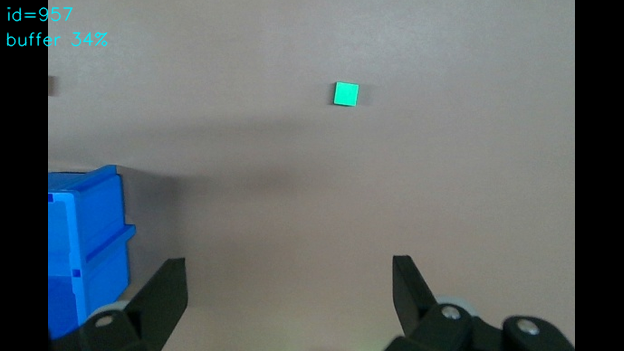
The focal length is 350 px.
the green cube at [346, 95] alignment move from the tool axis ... Right 6.7 centimeters, then up 7.7 centimeters.
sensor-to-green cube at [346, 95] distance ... 56.6 centimeters.
